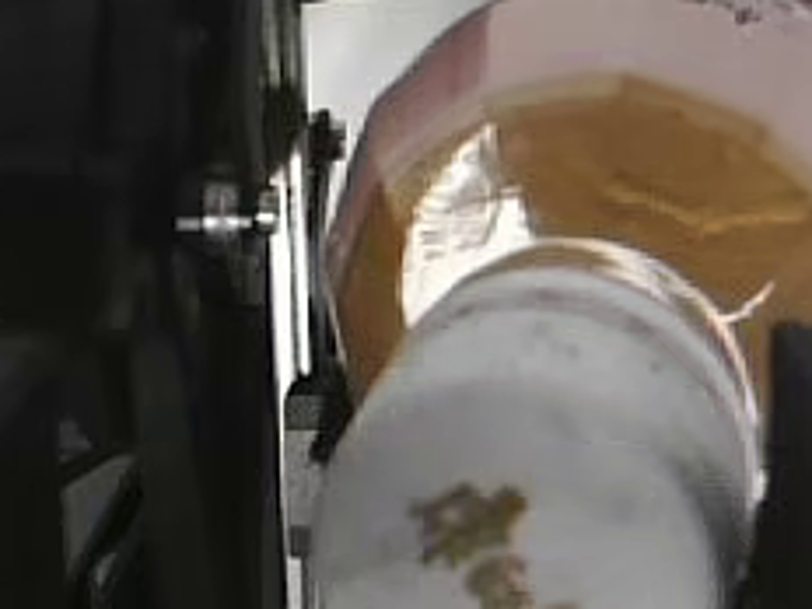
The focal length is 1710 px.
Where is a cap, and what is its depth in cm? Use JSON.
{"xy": [537, 561], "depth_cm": 11.4}
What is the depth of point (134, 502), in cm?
21.8
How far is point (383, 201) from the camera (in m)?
0.160
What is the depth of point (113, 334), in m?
0.188
